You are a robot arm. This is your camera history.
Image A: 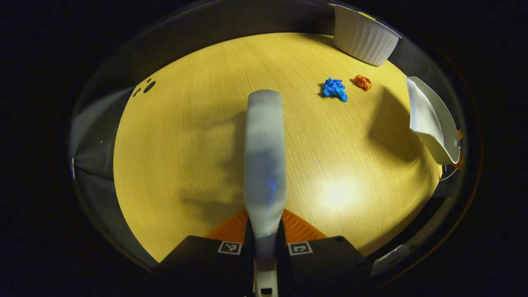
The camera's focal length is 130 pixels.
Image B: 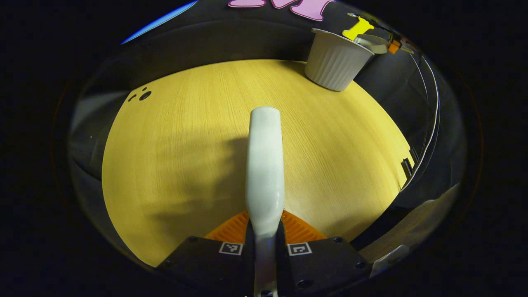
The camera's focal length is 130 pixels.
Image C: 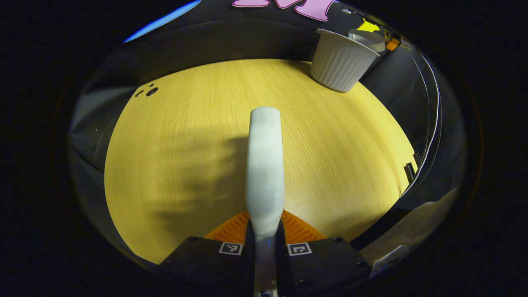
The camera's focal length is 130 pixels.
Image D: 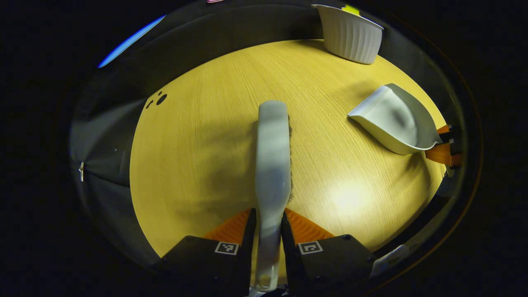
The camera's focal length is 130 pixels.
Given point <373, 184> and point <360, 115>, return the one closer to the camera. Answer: Point <373, 184> sits closer.
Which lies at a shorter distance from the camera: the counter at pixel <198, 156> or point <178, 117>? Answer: The closer one is the counter at pixel <198, 156>.
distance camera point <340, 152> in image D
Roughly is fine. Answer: I'd estimate 18 centimeters.
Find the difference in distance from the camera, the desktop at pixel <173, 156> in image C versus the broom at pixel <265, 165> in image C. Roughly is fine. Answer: The desktop at pixel <173, 156> in image C sits 9 centimeters further back.
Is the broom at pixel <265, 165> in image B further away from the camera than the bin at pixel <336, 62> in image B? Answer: Nope
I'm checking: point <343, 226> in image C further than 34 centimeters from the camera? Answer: Nope
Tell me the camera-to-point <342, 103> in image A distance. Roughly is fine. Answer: Estimated at 18 centimeters.
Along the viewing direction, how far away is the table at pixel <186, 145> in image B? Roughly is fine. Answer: Somewhere near 22 centimeters.
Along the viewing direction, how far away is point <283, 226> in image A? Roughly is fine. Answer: I'd estimate 10 centimeters.
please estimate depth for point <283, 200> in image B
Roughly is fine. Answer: Around 11 centimeters.
